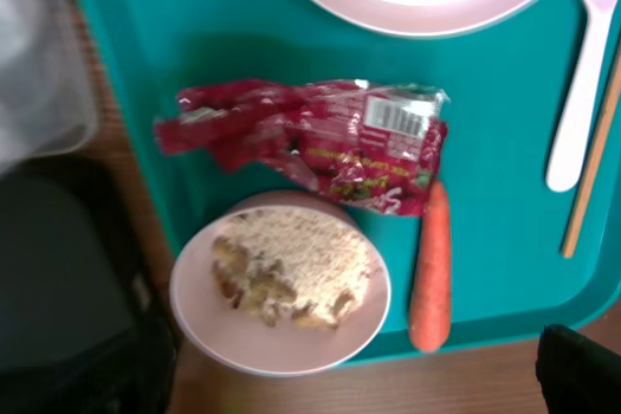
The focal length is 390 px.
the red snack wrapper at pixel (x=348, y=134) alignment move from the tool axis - left: 0.4 cm; up: 1.3 cm
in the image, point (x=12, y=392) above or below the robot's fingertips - below
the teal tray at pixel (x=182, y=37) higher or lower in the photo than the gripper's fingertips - higher
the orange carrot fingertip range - 16.8 cm
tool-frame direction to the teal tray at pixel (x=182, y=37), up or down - up
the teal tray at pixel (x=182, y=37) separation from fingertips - 17.6 cm
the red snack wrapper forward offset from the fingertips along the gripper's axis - 13.4 cm
